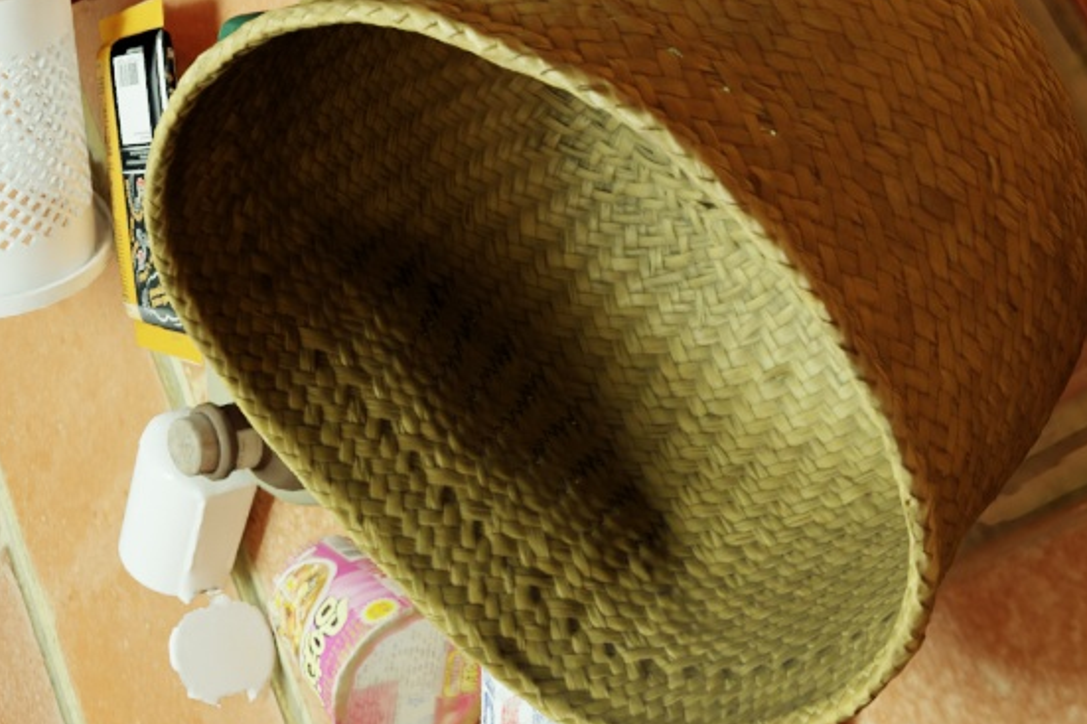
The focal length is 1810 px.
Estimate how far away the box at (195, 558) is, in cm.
111.0
